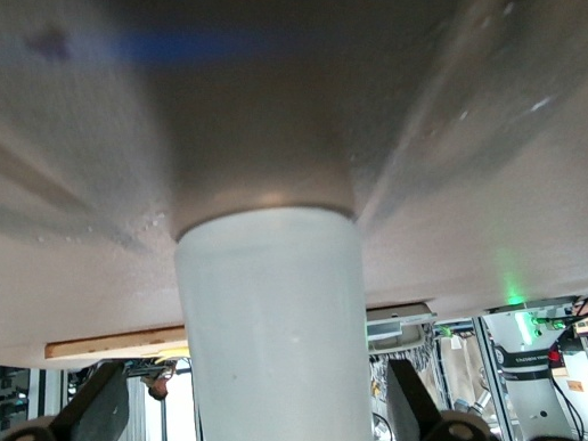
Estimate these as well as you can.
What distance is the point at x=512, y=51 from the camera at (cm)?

8.0 centimetres

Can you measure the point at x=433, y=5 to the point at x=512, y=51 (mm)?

24 millimetres

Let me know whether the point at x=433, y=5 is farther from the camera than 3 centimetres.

yes

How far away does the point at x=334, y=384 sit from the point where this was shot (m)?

0.143 metres

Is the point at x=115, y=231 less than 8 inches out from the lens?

yes

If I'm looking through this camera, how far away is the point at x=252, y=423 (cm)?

13.8 centimetres

